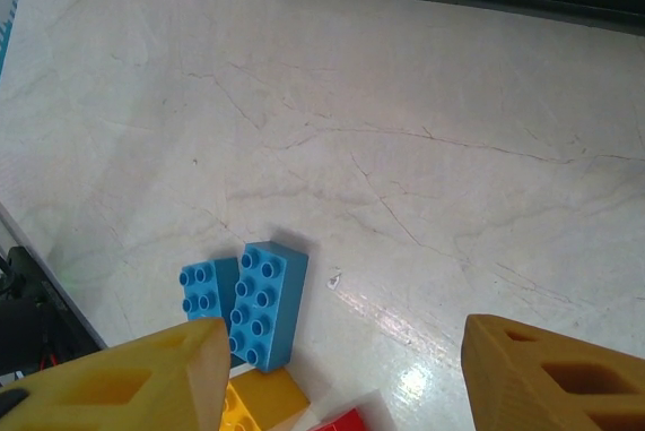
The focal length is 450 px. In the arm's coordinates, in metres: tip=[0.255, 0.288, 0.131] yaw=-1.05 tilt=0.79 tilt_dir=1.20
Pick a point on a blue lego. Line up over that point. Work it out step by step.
Blue lego: at (270, 284)
Where the gripper would land: (491, 282)
Offset right in the picture: about -0.112 m
Offset up in the picture: about -0.005 m
Picture right, in the arm's axes = (cos(yaw), sin(yaw)) = (cos(-1.05), sin(-1.05)) = (0.498, -0.867)
Picture up, in the arm's axes = (-sin(yaw), cos(yaw)) = (0.867, 0.498)
Move = offset right * picture right + offset up * picture up = -0.112 * (0.498, -0.867) + (-0.005) * (0.867, 0.498) = (-0.060, 0.095) m
Goal = tip + move = (0.255, 0.288) + (-0.060, 0.095) = (0.195, 0.383) m
Distance to move = sqrt((-0.060)^2 + 0.095^2) = 0.112 m
Lined up before moving (within 0.02 m)? 0.112 >= 0.02, so no
